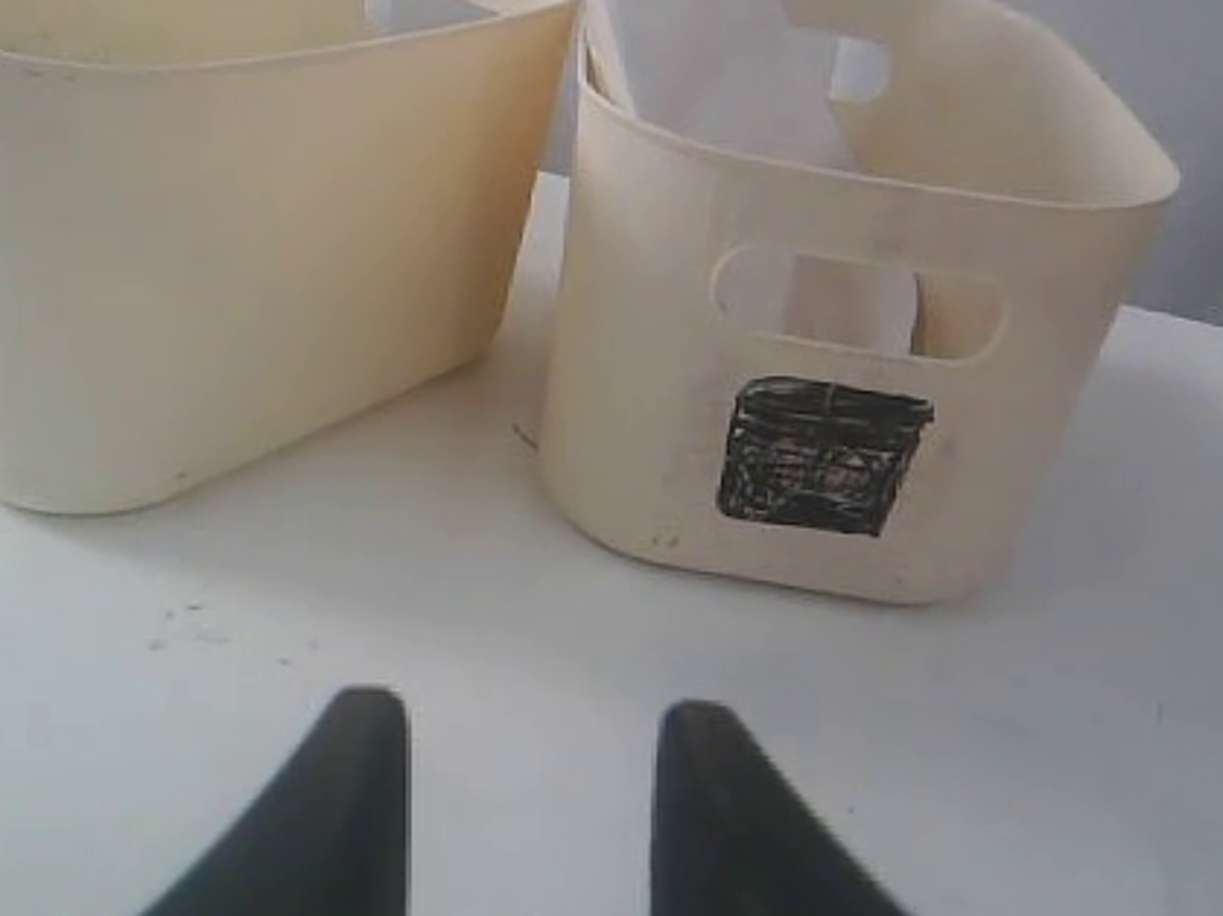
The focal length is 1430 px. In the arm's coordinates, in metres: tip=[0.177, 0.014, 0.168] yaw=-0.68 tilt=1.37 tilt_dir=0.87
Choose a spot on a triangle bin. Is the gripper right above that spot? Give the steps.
Triangle bin: pixel (135, 176)
Where the gripper would land: below the picture
Offset right in the picture ≈ -0.097 m
Offset up in the picture ≈ 0.266 m
Picture right, in the arm's axes = (cos(yaw), sin(yaw)) = (cos(-0.68), sin(-0.68)) = (0.778, -0.629)
Picture up, in the arm's axes = (-sin(yaw), cos(yaw)) = (0.629, 0.778)
Move = offset right × picture right + offset up × picture up = -0.097 × (0.778, -0.629) + 0.266 × (0.629, 0.778) = (0.092, 0.268) m
Target = tip + move = (0.177, 0.014) + (0.092, 0.268) = (0.269, 0.282) m
Length of the move = √(0.092² + 0.268²) = 0.283 m
Lined up (within 0.02 m)? 0.283 ≥ 0.02, so no
